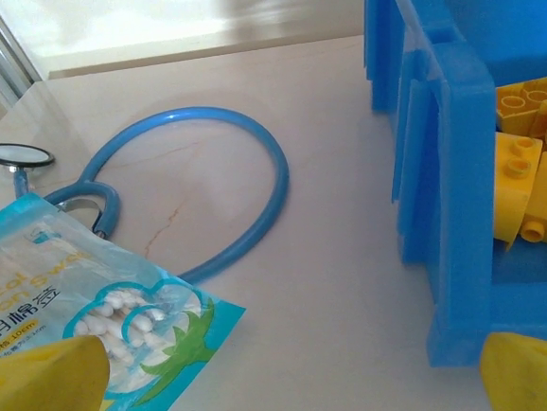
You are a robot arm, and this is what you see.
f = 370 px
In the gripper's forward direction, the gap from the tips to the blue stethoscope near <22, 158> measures 19 centimeters.
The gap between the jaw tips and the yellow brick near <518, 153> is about 14 centimeters.
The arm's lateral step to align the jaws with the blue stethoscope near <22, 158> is 20 centimeters to the left.
